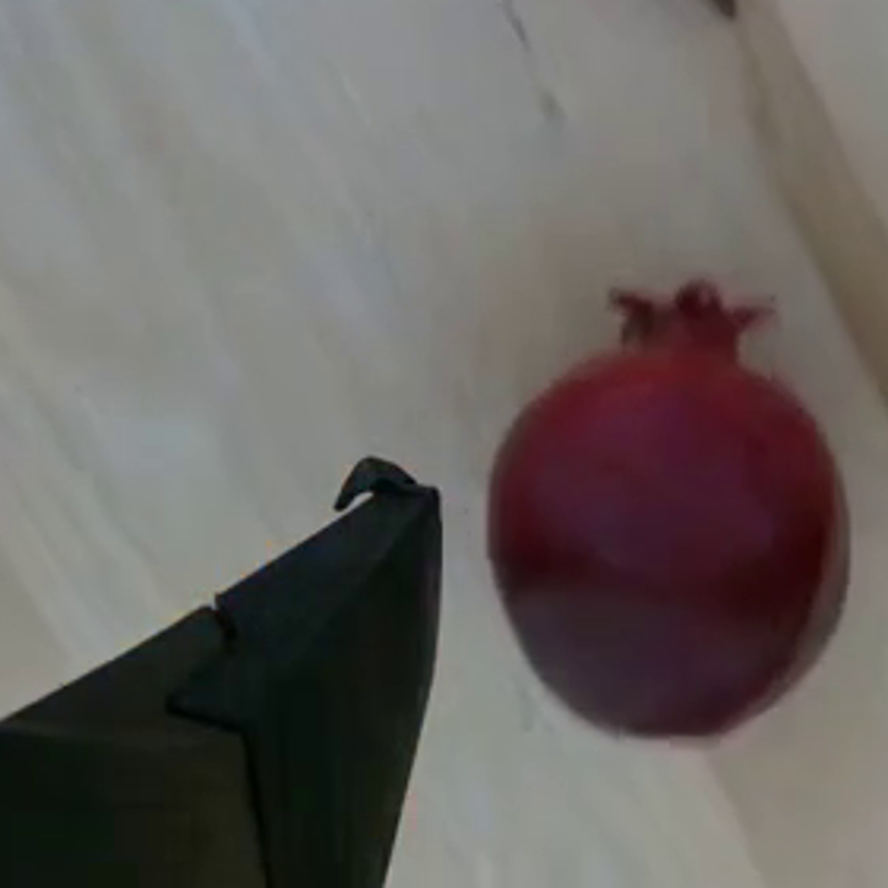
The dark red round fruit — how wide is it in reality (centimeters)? 3.8 cm
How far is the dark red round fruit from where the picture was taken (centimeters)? 10.2 cm
